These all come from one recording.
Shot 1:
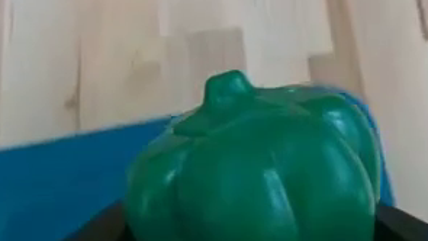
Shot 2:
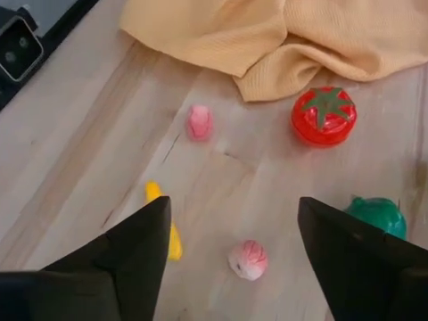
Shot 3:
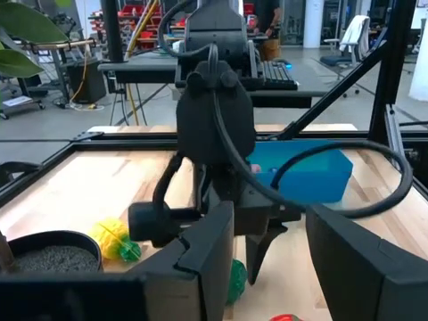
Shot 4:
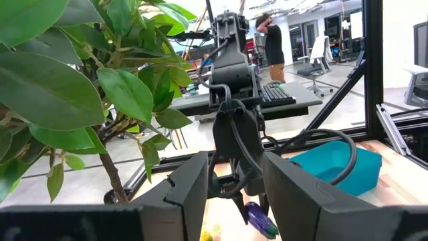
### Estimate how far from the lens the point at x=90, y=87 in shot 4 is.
roughly 9.8 cm

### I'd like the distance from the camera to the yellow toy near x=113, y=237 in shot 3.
roughly 43.8 cm

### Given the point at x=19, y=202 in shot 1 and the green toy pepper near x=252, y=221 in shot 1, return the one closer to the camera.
the green toy pepper near x=252, y=221 in shot 1

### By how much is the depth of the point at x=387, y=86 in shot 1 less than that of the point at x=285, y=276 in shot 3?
18.1 cm

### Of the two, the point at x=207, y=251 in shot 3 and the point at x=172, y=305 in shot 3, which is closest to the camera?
the point at x=172, y=305 in shot 3

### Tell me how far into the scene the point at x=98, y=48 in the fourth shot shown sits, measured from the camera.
roughly 16.5 cm

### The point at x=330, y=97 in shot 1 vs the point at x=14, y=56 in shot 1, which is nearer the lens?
the point at x=330, y=97 in shot 1

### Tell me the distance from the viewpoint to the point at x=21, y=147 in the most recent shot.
roughly 13.0 cm

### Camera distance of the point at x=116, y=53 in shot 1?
roughly 25.4 cm

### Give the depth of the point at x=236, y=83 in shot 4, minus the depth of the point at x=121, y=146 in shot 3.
-51.8 cm

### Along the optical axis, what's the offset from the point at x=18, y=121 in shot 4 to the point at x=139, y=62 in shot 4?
roughly 6.2 cm

